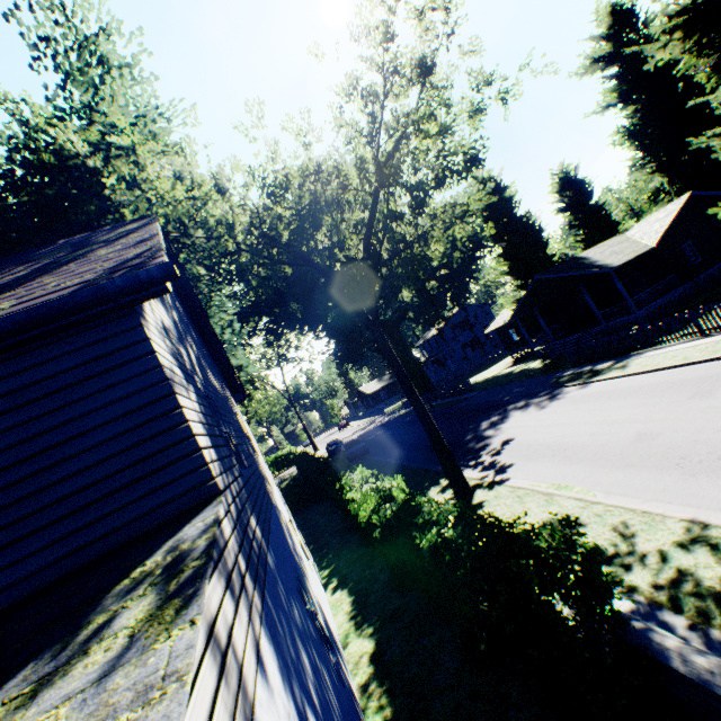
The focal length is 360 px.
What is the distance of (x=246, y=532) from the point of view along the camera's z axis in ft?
12.9

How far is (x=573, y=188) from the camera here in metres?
41.7

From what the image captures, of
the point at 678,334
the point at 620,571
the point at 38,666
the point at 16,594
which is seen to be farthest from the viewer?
the point at 678,334

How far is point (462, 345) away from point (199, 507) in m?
57.5

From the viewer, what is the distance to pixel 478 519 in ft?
21.0

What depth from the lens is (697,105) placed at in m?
30.1

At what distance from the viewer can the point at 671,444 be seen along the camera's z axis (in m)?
9.11

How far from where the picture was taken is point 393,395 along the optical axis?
77375mm

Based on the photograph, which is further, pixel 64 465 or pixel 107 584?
pixel 64 465

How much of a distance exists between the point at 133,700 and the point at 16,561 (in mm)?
2838

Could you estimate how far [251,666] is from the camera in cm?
221

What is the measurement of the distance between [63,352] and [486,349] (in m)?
60.0

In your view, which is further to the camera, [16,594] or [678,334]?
[678,334]

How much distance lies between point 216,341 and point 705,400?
14.9 meters

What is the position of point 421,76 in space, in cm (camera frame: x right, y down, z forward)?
(187, -867, 1099)

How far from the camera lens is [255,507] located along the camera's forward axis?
5.43 meters

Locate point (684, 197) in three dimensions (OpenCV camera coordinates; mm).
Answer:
(23963, -12044, 26672)

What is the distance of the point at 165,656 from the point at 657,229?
115 feet

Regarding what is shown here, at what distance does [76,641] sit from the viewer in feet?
7.14

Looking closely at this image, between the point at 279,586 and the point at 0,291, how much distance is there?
527cm

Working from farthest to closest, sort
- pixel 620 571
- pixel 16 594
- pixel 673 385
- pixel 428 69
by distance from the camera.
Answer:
pixel 673 385 > pixel 428 69 > pixel 620 571 > pixel 16 594

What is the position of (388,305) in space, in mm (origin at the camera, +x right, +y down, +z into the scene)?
(3584, -7095, 46812)

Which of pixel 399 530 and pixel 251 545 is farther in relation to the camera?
pixel 399 530
